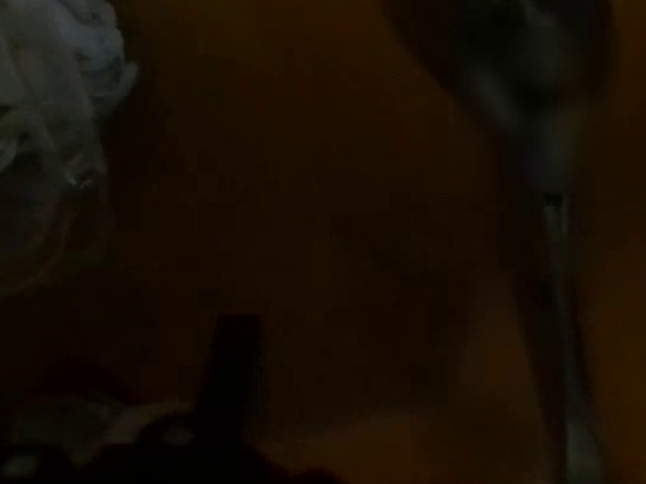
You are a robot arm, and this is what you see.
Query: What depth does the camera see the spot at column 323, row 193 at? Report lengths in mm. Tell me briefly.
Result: It's about 228 millimetres away.
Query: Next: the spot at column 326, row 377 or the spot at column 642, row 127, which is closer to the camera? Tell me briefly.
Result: The spot at column 642, row 127 is closest.
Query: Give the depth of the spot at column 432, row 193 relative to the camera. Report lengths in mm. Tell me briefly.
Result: The depth is 219 millimetres.
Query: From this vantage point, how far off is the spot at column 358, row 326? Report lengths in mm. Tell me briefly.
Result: I'd say 245 millimetres.
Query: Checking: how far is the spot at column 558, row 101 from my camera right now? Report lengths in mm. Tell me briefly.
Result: Looks like 194 millimetres.
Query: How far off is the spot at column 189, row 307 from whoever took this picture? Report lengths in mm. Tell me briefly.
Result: 259 millimetres from the camera.
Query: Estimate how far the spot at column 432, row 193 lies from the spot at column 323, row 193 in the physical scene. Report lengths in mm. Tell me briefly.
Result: It's about 28 millimetres.
